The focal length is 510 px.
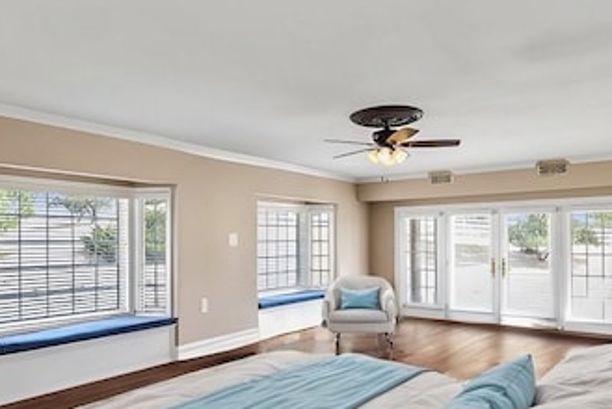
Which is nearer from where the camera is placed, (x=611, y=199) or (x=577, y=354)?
(x=577, y=354)

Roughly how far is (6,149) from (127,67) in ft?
5.22

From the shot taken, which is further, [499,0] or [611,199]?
[611,199]

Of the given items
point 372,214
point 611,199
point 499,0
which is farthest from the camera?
point 372,214

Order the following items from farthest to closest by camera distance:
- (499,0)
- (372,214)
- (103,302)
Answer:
(372,214) → (103,302) → (499,0)

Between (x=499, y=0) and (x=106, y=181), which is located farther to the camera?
(x=106, y=181)

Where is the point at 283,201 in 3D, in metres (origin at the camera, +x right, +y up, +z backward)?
(-0.34, 0.01, -7.36)

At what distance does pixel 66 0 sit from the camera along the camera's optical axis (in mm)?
2276

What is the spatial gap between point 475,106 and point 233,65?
6.61 feet

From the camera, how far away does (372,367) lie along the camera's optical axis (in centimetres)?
291

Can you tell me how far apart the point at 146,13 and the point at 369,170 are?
5379 millimetres

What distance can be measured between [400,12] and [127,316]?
13.6 ft

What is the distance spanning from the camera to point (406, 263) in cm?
838

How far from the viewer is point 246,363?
2947mm

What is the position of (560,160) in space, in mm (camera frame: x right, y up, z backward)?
(3217, 526, -6588)

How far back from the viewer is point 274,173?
6.69 metres

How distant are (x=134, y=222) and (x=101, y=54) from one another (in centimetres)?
271

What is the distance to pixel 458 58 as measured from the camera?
303 cm

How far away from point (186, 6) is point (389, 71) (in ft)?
4.52

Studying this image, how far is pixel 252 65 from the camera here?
3.10 m

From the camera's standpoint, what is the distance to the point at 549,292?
7125 mm

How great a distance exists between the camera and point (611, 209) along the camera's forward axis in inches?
267

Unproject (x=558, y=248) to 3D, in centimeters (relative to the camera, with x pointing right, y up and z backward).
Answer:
(348, -63, -708)
